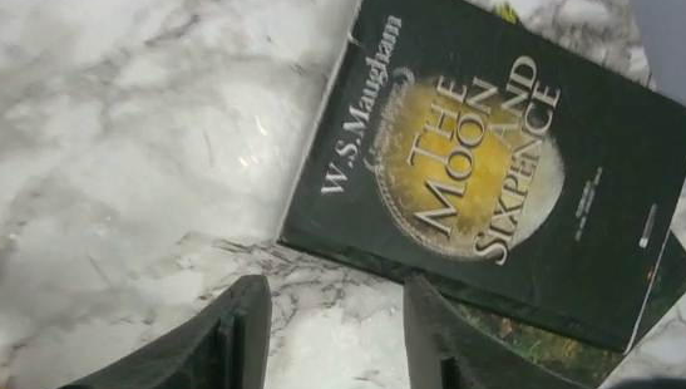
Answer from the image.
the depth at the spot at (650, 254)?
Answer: around 31 cm
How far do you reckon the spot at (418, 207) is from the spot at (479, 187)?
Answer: around 4 cm
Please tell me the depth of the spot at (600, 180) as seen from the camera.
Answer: around 31 cm
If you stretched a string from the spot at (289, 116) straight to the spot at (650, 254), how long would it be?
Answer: around 23 cm
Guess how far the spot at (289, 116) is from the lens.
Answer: around 30 cm
